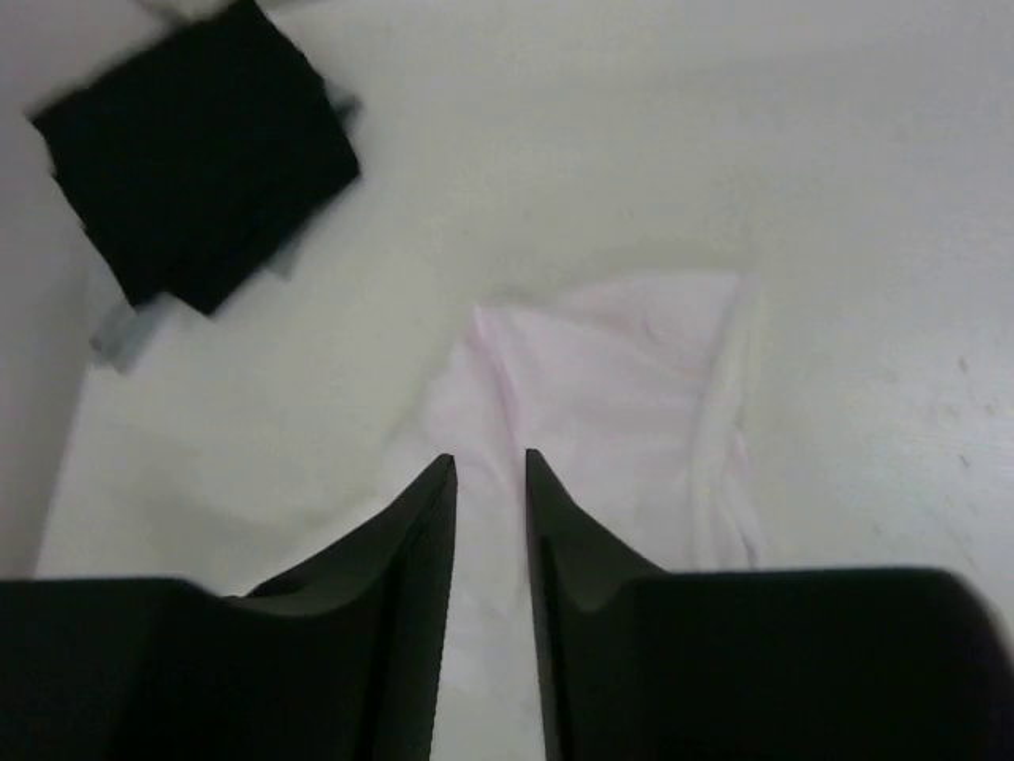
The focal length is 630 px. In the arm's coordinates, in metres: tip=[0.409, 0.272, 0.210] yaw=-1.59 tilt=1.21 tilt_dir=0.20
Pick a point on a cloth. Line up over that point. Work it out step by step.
Cloth: pixel (202, 149)
Going straight down, the gripper lands at: (686, 513)
Gap right in the picture ≈ -0.294 m
Gap up in the picture ≈ 0.262 m
Picture right, in the arm's axes = (cos(yaw), sin(yaw)) = (cos(-1.59), sin(-1.59)) = (-0.019, -1.000)
Picture up, in the arm's axes = (-sin(yaw), cos(yaw)) = (1.000, -0.019)
Move = gap right * picture right + gap up * picture up = -0.294 * (-0.019, -1.000) + 0.262 * (1.000, -0.019) = (0.268, 0.289) m
New position = tip + move = (0.409, 0.272) + (0.268, 0.289) = (0.677, 0.561) m
Distance to move = sqrt(0.268^2 + 0.289^2) = 0.394 m
Lined up before moving (within 0.02 m)? 0.394 >= 0.02, so no
